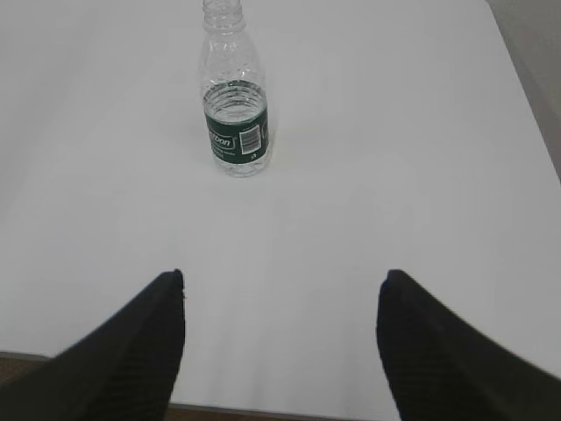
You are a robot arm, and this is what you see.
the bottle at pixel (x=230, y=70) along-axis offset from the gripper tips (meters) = 0.268
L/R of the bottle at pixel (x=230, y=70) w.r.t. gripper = left
